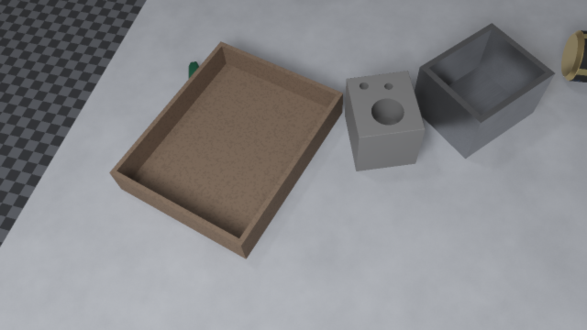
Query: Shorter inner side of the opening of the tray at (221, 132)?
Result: 0.145 m
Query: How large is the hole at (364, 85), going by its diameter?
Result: 0.009 m
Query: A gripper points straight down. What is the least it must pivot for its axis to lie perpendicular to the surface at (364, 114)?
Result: 0°
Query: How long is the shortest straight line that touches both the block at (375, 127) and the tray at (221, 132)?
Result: 0.004 m
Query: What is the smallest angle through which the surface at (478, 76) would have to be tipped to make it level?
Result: 0°
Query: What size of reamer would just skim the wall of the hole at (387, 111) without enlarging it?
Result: 0.031 m
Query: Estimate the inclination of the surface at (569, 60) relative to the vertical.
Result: 0°
